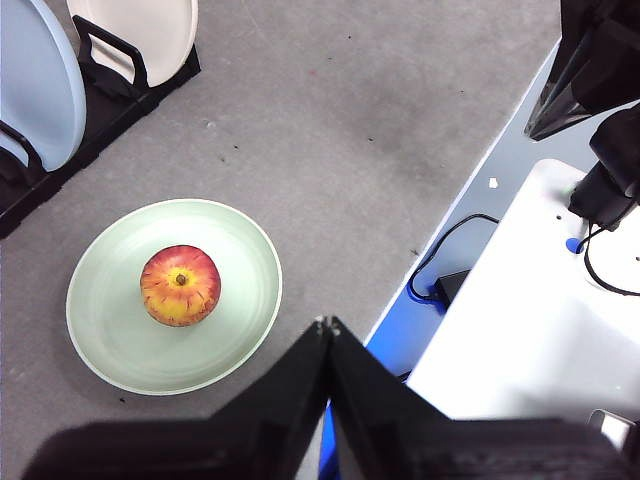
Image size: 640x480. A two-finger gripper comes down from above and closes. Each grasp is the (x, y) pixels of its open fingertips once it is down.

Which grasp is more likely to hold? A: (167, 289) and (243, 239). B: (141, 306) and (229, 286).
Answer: B

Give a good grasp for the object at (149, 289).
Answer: [[142, 317], [225, 266]]

